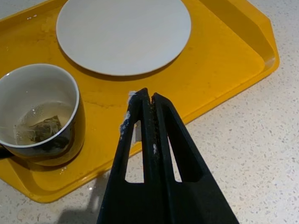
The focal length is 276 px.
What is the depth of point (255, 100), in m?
0.369
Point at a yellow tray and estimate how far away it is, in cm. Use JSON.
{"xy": [225, 52], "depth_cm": 40.8}
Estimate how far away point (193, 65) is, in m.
0.398
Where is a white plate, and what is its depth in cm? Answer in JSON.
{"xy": [123, 26], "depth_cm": 42.6}
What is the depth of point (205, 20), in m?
0.444
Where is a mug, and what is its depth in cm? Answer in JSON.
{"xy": [32, 116], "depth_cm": 31.4}
